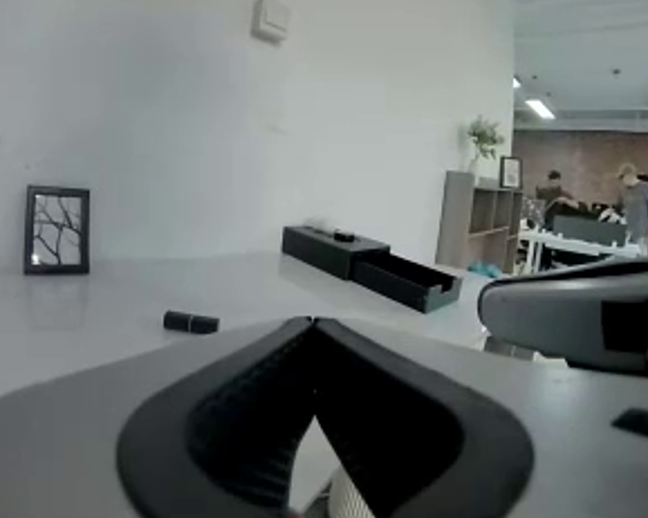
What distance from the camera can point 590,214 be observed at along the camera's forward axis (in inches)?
129.74

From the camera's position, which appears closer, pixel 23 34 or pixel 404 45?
pixel 23 34

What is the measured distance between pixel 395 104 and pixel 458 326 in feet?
2.66

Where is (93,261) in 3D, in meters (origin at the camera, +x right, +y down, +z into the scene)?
(-0.440, 0.026, 0.589)

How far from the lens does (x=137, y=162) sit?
590 millimetres

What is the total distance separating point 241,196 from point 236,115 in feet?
0.62

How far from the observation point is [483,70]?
152.3 centimetres

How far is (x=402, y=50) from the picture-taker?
102.9 centimetres

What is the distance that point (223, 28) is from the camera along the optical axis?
0.60 meters

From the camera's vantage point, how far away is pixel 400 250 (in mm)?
1297

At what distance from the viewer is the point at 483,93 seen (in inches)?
61.51

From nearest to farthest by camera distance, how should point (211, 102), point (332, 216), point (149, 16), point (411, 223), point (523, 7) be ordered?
point (149, 16), point (211, 102), point (332, 216), point (411, 223), point (523, 7)

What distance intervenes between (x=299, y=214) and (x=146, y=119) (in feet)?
1.51

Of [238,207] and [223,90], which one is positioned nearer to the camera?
[223,90]

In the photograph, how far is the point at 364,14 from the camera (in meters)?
0.86

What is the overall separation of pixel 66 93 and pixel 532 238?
4.01 m

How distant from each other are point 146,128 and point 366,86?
2.233 ft

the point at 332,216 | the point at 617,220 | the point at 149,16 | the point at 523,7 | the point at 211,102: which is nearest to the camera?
the point at 149,16

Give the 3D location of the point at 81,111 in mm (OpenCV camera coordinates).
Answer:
(-441, -241, 487)

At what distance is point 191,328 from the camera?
44.2cm

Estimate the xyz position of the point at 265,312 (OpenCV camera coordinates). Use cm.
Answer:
(-9.1, 8.7, 54.9)

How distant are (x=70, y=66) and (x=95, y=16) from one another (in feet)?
0.35
